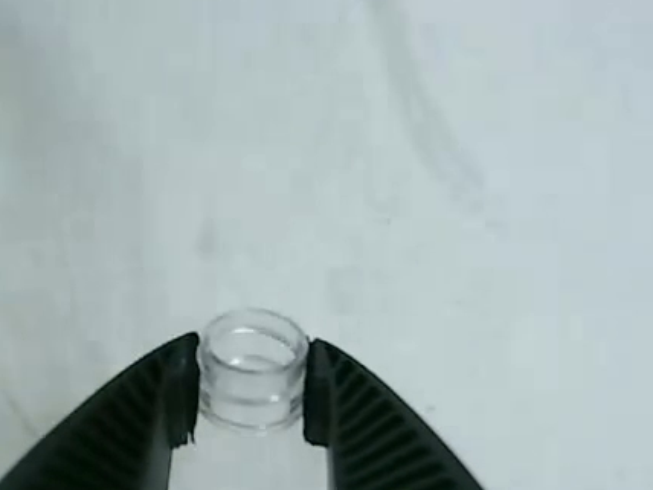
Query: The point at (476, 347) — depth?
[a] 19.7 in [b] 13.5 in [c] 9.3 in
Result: c
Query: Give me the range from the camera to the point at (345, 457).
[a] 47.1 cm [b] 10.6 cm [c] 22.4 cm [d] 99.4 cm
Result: b
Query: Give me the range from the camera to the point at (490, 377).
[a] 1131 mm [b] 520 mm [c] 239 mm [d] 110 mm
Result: c
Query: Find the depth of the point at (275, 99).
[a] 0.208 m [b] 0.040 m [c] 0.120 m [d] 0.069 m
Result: a
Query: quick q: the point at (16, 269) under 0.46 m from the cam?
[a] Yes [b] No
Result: a
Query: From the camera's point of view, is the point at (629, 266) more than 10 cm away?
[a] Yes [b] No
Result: a
